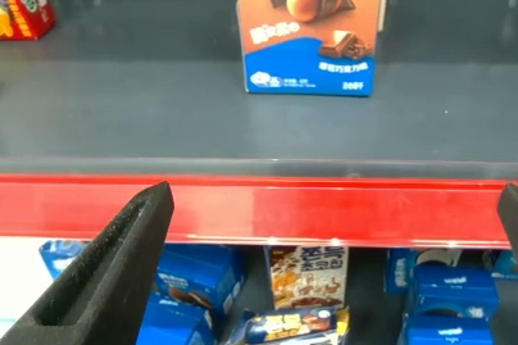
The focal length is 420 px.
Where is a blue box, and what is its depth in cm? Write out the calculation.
Position in the image: (309, 36)
Edge pixels: (241, 41), (376, 41)
Size in the image = 376 - 241 = 135 px
Physical size ~ 8.1 cm
Depth = focal length * physical size / size in the image = 420 * 8.1 / 135 = 25.2 cm
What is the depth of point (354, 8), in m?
0.238
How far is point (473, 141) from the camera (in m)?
0.244
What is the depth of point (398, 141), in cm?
24.4
